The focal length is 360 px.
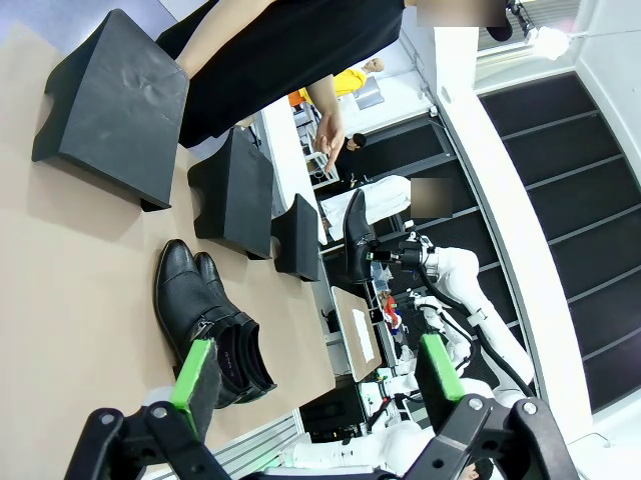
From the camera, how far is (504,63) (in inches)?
139.07

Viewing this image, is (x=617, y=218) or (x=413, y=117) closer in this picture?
(x=617, y=218)

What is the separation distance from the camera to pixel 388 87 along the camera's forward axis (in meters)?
4.291

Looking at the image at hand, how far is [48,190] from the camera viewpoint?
13.88 inches

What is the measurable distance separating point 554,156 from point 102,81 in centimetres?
439.2

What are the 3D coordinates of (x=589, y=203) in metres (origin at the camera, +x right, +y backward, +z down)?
(3.008, -3.257, -0.470)

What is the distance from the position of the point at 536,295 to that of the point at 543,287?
0.119 metres

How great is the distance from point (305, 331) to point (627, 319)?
3872 millimetres

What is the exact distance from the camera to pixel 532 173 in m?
3.588

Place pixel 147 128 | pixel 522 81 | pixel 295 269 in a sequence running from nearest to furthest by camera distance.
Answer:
pixel 147 128
pixel 295 269
pixel 522 81

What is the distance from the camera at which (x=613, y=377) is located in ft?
9.256

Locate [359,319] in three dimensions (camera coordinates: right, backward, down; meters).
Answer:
(0.273, -2.498, 0.519)

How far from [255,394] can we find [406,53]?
477.7 centimetres

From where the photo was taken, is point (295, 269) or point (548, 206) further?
point (548, 206)

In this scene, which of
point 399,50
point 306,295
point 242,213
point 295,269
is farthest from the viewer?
point 399,50

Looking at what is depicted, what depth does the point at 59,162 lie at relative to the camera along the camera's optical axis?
376 mm

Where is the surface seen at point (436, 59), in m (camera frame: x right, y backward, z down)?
(1.243, -3.407, -1.994)

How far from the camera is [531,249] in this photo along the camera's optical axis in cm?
350.1

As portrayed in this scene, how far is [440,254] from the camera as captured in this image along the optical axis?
1.020 m

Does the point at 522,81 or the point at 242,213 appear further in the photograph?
the point at 522,81

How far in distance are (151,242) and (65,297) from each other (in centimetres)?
20.7

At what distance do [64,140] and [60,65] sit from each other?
0.163 metres

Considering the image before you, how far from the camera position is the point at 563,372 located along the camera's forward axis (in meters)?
3.082
